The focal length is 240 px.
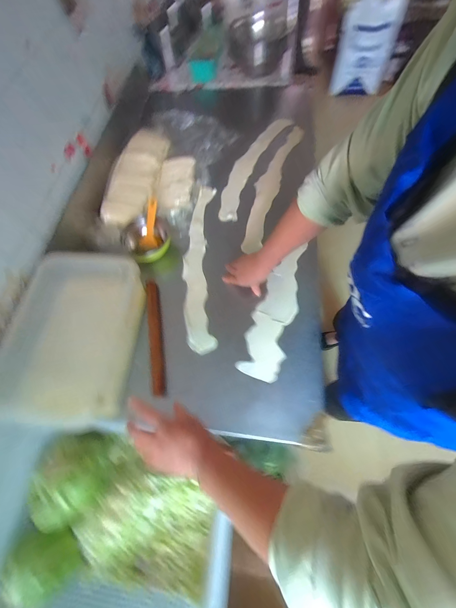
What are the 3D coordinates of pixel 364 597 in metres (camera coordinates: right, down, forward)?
(0.094, 0.201, 0.165)

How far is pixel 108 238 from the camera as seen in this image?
72.0 centimetres

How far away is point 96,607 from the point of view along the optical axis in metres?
0.543

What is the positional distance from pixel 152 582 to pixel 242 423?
49.6cm

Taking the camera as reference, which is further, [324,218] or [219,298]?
[219,298]

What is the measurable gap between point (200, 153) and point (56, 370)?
80.7 cm

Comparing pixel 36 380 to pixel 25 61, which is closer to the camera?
pixel 36 380

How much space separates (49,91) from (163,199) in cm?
44.1

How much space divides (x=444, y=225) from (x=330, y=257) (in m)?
1.004

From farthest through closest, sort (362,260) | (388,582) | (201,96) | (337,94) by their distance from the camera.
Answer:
1. (337,94)
2. (201,96)
3. (362,260)
4. (388,582)

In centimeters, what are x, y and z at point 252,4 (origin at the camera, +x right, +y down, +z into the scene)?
(13.1, -157.6, 127.1)

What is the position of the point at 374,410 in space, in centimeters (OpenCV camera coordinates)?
(32.0, 23.2, 52.9)

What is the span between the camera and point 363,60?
1672 millimetres

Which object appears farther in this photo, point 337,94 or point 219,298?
point 337,94

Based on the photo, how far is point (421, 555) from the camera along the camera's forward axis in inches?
6.22

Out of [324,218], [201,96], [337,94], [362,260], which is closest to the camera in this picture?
[362,260]

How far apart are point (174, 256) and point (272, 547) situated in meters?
0.633

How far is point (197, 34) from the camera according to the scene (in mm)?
1044

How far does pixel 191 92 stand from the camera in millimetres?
1023

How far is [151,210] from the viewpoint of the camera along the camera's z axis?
0.698 metres

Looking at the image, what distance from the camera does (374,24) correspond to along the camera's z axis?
4.879ft

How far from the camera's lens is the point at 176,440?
33.7 cm

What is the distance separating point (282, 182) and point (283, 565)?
2.820 feet
